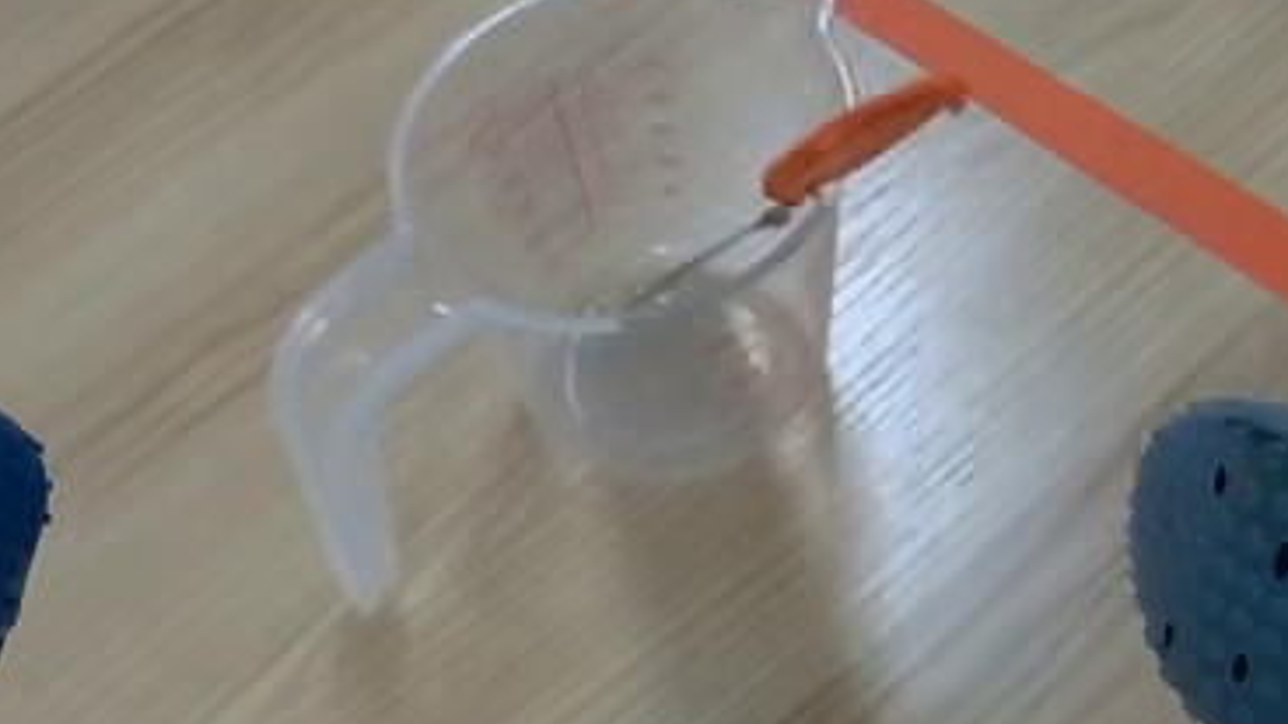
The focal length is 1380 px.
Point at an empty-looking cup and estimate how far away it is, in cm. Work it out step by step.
Position in the image: (628, 218)
Endpoints: (480, 21), (659, 469)
Apparent size = sqrt((659 - 480)^2 + (469 - 21)^2) = 482 px
Physical size ≈ 11.1 cm
Distance from the camera = focal length * physical size / apparent size = 1380 * 11.1 / 482 = 31.8 cm
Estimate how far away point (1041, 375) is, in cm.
31.7
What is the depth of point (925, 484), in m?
0.31
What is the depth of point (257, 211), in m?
0.41
